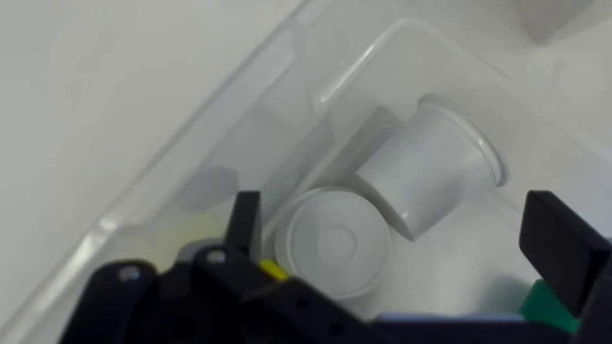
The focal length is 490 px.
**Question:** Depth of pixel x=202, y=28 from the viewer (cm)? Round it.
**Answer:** 24 cm

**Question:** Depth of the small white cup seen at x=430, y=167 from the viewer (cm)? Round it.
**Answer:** 19 cm

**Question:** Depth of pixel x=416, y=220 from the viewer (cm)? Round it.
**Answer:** 19 cm

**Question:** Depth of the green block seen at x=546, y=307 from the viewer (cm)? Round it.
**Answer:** 20 cm

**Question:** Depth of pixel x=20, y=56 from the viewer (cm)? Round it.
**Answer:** 24 cm

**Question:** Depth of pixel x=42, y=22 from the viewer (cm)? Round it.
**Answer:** 24 cm

